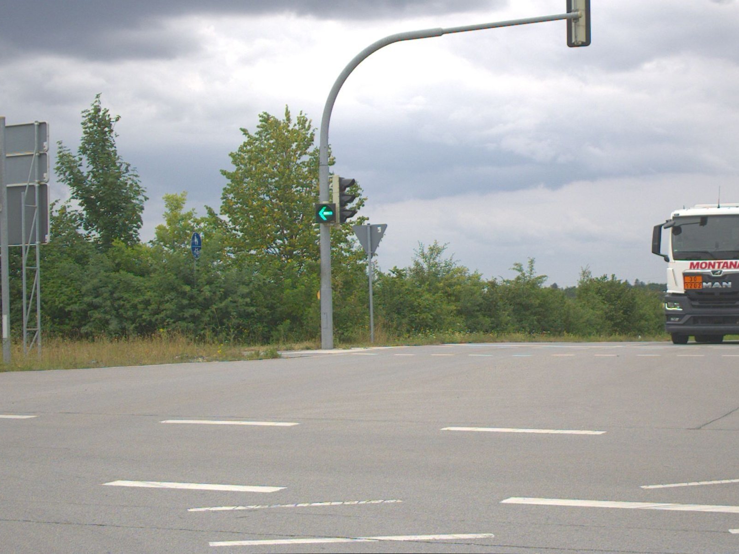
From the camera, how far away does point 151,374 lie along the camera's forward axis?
21931 millimetres

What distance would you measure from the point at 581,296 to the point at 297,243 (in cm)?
2671

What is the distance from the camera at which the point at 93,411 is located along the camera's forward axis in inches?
649

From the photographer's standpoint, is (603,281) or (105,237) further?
(603,281)

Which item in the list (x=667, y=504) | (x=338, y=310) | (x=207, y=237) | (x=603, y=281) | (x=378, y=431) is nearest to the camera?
(x=667, y=504)

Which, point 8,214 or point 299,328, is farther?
point 299,328

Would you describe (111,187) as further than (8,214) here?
Yes

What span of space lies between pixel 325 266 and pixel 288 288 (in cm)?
159

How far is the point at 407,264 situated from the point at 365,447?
90.6 feet

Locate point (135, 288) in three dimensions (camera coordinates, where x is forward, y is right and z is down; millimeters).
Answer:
(34124, -5040, 255)

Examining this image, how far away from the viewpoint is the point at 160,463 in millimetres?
12041

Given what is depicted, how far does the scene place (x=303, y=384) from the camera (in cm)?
1970

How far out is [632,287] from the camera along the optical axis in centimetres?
6436

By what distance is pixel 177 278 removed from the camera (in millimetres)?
33772

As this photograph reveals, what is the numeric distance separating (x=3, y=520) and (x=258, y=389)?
9.57m

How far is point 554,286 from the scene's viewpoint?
171ft

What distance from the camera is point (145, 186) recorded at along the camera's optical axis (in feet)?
118

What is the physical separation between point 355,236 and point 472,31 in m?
8.54

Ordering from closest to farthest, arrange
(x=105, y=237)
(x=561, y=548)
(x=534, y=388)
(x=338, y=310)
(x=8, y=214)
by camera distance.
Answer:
(x=561, y=548)
(x=534, y=388)
(x=8, y=214)
(x=338, y=310)
(x=105, y=237)

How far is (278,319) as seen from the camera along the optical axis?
3467cm

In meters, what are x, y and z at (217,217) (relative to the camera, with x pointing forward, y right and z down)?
(35.27, -3.39, -1.31)

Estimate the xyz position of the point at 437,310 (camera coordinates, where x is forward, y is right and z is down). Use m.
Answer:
(39.85, 1.72, 0.84)

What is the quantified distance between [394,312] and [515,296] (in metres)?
13.4
